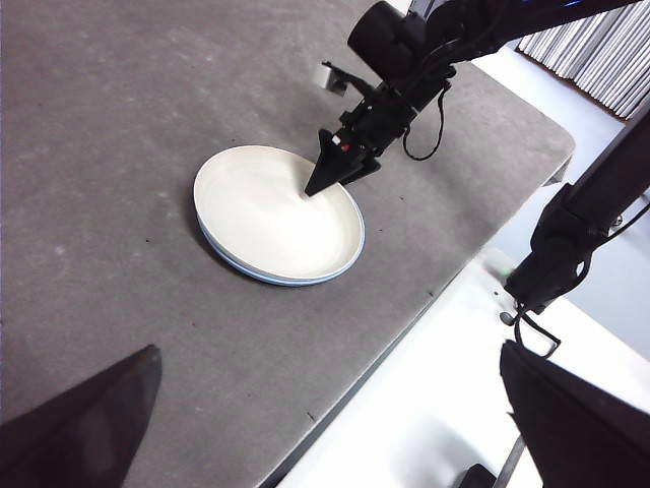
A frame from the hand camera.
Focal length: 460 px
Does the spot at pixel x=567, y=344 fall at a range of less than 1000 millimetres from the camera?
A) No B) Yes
B
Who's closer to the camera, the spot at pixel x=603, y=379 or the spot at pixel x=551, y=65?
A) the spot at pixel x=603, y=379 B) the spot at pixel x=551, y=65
A
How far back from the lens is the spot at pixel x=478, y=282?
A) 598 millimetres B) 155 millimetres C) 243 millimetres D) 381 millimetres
A
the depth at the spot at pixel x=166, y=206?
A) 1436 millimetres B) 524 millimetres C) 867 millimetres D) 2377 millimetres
B
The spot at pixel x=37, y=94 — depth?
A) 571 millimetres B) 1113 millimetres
A
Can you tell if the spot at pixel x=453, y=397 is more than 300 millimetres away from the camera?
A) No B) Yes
B
